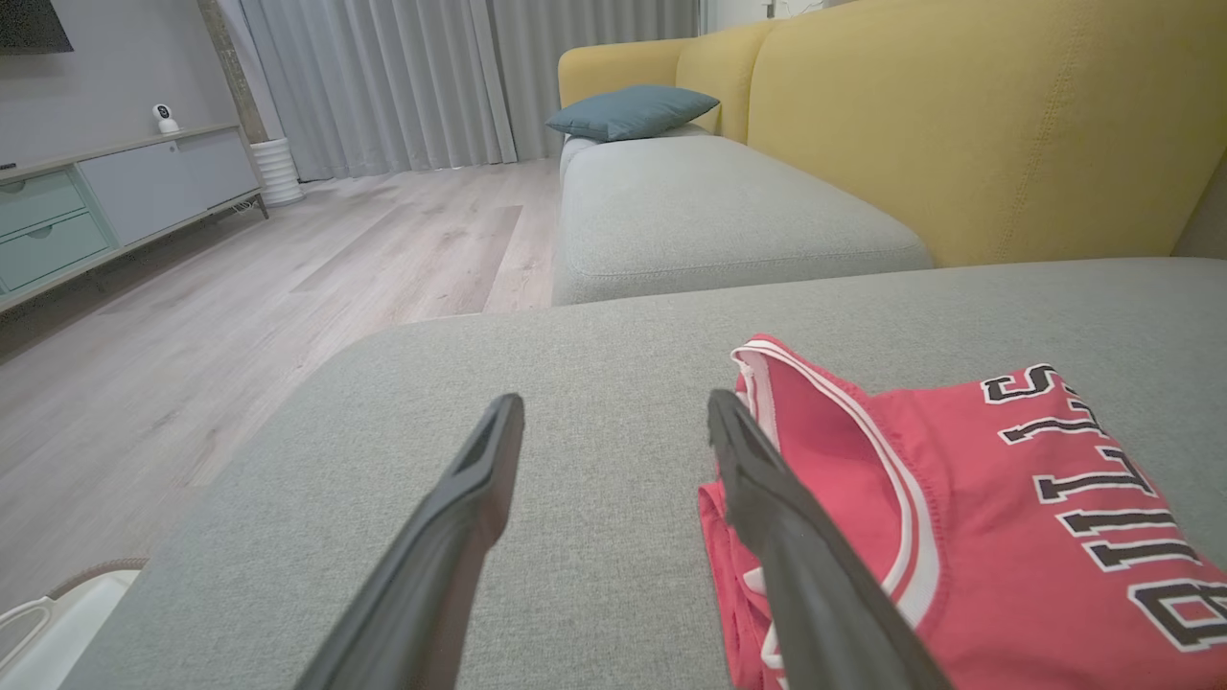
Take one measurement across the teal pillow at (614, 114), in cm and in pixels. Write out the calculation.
Physical size: about 64.9 cm
Edge pixels: (546, 123), (718, 102)
Size in the image = sqrt((718 - 546)^2 + (123 - 102)^2) = 173 px
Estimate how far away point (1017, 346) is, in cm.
33.7
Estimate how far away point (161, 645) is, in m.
0.219
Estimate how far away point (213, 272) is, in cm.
186.7
